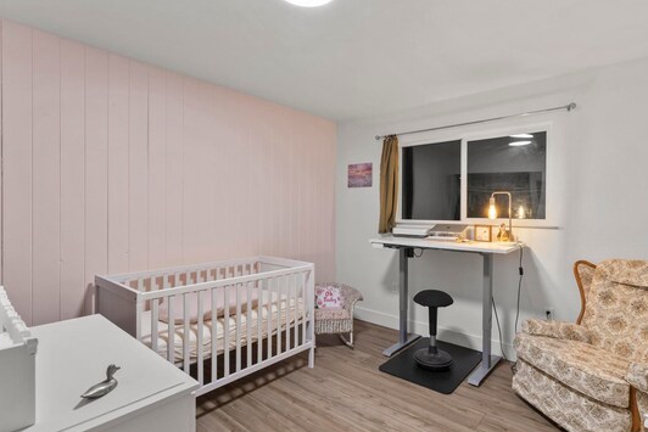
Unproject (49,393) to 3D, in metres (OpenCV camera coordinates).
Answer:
(-0.78, 0.51, 1.03)

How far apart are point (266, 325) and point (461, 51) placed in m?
2.31

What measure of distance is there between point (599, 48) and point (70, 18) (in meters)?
3.17

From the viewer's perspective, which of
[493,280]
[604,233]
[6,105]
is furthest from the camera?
[493,280]

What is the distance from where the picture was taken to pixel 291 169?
11.8 ft

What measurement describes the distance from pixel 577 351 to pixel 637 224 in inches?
40.0

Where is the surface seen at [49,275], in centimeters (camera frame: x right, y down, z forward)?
(-165, 35, 214)

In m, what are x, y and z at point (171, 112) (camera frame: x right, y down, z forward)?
(-1.17, -0.79, 2.64)

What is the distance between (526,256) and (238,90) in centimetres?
285

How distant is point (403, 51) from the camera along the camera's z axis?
7.22ft

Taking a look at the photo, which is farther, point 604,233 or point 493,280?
point 493,280

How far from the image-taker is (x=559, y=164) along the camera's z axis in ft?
8.74

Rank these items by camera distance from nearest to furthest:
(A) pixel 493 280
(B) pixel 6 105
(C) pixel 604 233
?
(B) pixel 6 105 → (C) pixel 604 233 → (A) pixel 493 280

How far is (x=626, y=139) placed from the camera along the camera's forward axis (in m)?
2.37

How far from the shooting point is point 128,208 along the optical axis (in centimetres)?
245

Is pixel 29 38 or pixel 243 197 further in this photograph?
pixel 243 197

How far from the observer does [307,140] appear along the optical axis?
374cm

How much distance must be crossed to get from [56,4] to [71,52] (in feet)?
1.46

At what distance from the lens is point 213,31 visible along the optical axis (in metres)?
1.98

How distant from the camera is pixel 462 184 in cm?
322

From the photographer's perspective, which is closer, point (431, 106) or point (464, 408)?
point (464, 408)

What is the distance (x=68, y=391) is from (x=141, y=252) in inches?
63.4

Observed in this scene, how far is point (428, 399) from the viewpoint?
2368 millimetres
